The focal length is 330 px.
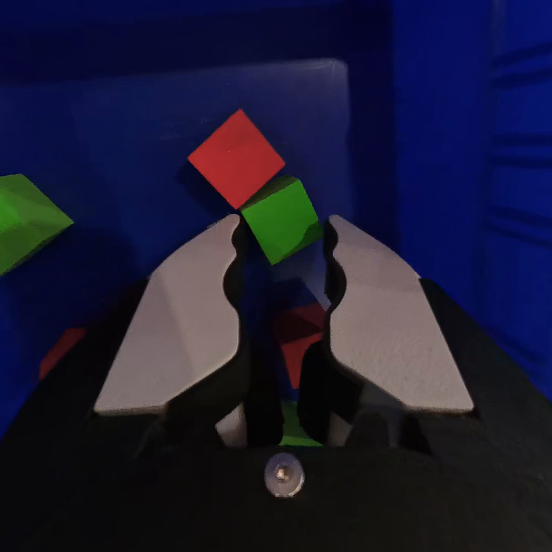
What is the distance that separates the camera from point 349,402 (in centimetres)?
7.4

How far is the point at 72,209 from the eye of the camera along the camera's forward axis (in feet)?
0.450

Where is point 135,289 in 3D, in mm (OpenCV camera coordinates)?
(-38, 3, 92)

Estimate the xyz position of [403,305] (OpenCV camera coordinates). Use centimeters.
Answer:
(3.3, 0.7, 8.5)

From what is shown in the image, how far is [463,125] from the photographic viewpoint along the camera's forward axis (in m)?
0.110

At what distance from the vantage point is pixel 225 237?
0.111m

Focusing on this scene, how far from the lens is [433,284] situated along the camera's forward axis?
0.090 metres

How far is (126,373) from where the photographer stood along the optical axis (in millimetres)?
72

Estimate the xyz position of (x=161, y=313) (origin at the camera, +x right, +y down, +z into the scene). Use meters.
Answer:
(-0.028, 0.008, 0.085)

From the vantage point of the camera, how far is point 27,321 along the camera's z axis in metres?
0.151

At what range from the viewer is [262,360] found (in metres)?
0.178

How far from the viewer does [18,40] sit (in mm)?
112
